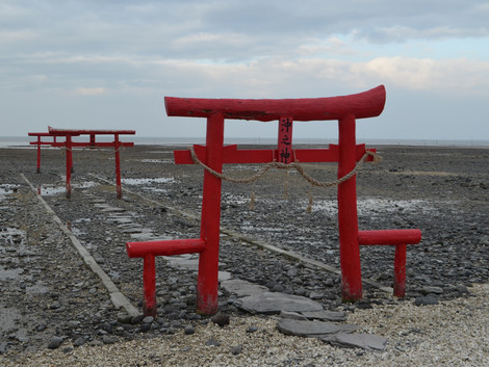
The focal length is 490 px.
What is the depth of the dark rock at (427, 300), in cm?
589.5
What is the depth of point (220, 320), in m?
5.266
